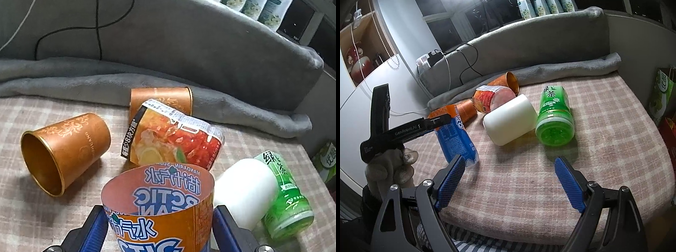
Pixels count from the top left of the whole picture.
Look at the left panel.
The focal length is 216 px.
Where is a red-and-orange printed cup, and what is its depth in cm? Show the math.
Location: (175, 137)
Opposite edges: (130, 124), (213, 163)
Size in pixels = √((213 - 130)² + (163 - 124)²) = 92 px
Real size ≈ 9.3 cm
Depth = focal length · real size / size in pixels = 216 · 9.3 / 92 = 21.8 cm
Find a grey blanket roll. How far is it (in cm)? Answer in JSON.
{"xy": [94, 75], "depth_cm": 30.5}
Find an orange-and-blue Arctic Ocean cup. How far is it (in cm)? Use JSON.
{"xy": [165, 246], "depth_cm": 9.3}
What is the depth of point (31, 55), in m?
0.29
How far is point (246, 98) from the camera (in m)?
0.43
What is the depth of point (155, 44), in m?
0.32
